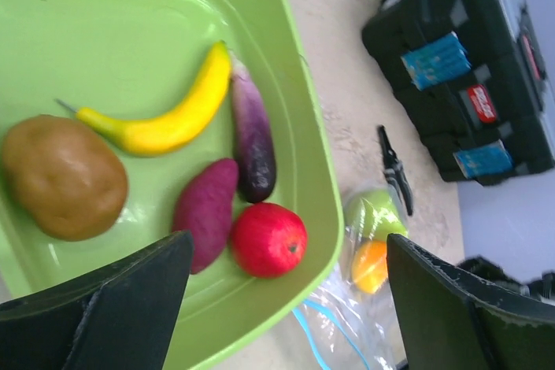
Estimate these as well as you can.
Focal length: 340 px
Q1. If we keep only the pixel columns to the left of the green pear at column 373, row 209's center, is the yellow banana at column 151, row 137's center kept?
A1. yes

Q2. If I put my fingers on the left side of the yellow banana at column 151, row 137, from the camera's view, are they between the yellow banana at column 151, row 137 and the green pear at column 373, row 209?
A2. no

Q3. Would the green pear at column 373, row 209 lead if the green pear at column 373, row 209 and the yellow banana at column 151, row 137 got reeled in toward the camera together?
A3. no

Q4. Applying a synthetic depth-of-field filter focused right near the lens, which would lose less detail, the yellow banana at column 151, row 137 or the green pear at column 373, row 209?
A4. the yellow banana

